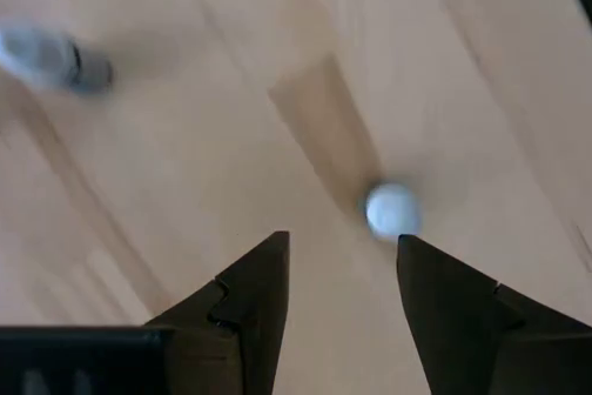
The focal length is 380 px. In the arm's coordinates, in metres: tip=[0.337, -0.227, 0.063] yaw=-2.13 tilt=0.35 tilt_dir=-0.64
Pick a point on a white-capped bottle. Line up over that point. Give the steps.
White-capped bottle: pixel (38, 54)
Where the gripper would land: (337, 233)
Offset right in the image ≈ -0.096 m
Offset up in the image ≈ 0.060 m
Image right, in the arm's axes = (cos(yaw), sin(yaw)) = (cos(-2.13), sin(-2.13)) = (-0.531, -0.848)
Image up, in the arm's axes = (-sin(yaw), cos(yaw)) = (0.848, -0.531)
Move = offset right * image right + offset up * image up = -0.096 * (-0.531, -0.848) + 0.060 * (0.848, -0.531) = (0.102, 0.050) m
New position = tip + move = (0.337, -0.227) + (0.102, 0.050) = (0.439, -0.177) m
Length of the move = sqrt(0.102^2 + 0.050^2) = 0.114 m
Lined up already (within 0.02 m)? 0.114 >= 0.02, so no
